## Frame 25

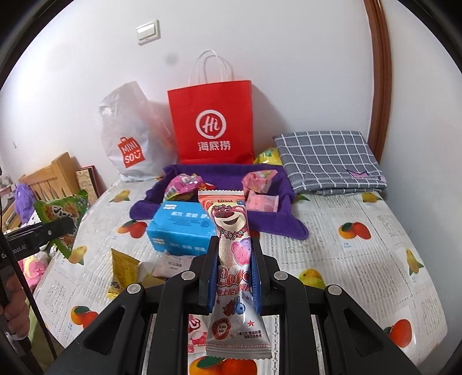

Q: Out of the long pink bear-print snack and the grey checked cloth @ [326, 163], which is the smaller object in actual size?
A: long pink bear-print snack
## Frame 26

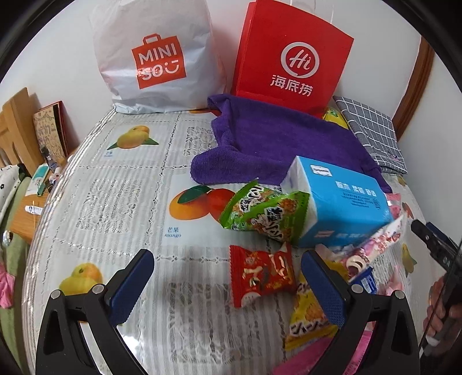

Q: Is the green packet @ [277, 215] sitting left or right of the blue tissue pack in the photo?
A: left
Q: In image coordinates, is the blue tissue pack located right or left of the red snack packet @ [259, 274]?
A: right
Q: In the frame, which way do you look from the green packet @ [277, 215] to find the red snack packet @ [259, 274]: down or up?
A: down
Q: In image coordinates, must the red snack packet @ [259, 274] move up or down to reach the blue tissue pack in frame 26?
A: up
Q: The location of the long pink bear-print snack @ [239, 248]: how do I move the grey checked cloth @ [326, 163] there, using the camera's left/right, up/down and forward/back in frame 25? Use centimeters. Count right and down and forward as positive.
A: -26.4, +12.7, -36.2
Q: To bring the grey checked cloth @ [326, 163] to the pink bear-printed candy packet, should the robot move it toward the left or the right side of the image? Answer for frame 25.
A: left
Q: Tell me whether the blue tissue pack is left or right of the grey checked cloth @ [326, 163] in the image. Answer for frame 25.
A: left
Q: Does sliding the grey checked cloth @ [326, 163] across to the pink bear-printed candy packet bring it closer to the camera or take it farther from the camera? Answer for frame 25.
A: closer
